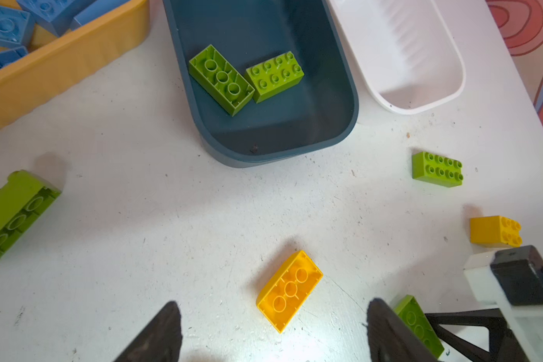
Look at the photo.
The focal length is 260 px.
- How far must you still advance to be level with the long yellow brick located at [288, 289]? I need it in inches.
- 4.3 inches
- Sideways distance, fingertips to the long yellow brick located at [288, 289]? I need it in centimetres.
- right: 1.9 centimetres
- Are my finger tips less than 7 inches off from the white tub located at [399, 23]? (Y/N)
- N
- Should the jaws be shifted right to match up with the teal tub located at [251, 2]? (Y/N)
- N
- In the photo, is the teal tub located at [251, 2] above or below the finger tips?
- above
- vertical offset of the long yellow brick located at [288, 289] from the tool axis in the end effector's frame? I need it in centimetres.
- down: 11.6 centimetres
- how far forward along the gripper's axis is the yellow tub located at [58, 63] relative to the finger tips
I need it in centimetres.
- 15.6 centimetres
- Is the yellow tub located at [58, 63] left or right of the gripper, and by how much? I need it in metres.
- left: 0.163 metres
